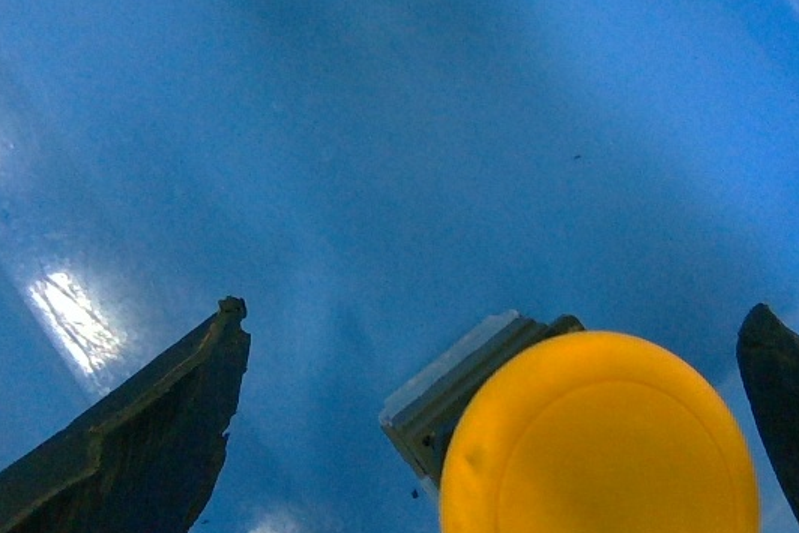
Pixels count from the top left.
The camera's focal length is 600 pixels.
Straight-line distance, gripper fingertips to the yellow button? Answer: My estimate: 3.4 centimetres.
